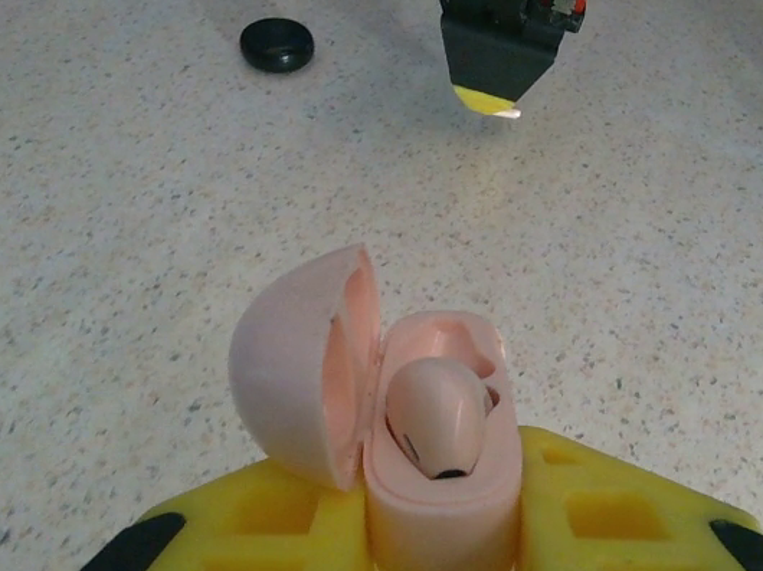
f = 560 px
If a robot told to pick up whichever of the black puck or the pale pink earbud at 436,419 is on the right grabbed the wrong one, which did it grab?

the black puck

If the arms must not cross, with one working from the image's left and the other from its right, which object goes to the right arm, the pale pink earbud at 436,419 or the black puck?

the pale pink earbud

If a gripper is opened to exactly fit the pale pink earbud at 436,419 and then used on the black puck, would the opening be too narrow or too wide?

too narrow

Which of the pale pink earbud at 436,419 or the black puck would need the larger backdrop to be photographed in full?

the black puck

